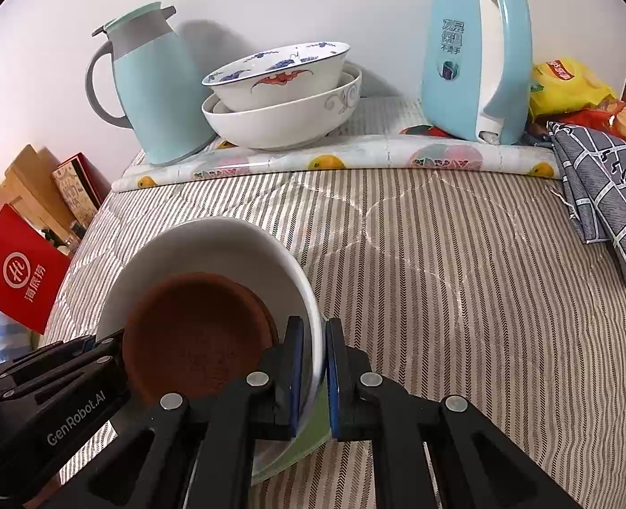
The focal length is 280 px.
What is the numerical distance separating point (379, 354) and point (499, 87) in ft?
0.80

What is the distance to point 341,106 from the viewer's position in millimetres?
250

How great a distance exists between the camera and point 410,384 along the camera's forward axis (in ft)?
0.52

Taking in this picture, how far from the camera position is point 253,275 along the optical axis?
136 mm

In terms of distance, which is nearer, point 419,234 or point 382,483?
point 382,483

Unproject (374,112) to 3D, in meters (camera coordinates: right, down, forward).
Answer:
(0.085, -0.197, 0.342)

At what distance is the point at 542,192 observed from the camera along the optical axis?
0.22 m

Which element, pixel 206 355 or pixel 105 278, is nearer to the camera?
pixel 206 355

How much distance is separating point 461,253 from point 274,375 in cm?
18.6

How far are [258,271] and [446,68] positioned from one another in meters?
0.28

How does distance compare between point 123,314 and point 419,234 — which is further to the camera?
point 419,234

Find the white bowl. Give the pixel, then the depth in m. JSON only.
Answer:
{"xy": [218, 248], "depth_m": 0.138}

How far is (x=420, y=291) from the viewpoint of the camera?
193mm

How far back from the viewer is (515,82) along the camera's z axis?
6.05 inches

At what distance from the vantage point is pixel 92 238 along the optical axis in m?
0.31

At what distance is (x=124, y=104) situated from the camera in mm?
273

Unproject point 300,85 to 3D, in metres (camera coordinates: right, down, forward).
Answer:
(-0.012, -0.164, 0.234)

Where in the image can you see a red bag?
(16, 271)

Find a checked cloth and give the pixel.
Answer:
(615, 191)

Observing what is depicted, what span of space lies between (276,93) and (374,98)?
20.3 cm
